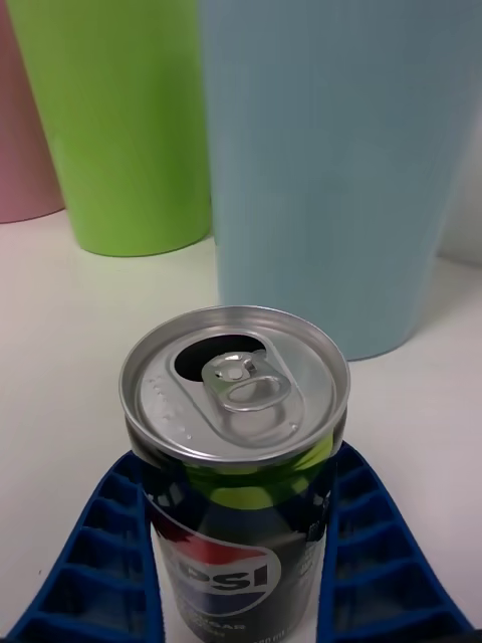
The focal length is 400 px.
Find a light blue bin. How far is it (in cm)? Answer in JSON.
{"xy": [335, 164], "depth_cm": 18.0}
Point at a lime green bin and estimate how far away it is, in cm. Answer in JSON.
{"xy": [121, 111], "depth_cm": 30.9}
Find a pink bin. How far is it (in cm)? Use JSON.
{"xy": [27, 175], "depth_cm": 45.0}
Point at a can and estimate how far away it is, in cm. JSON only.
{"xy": [235, 440], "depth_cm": 8.8}
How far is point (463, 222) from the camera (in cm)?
34.5
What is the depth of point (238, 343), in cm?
12.1
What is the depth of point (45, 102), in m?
0.320
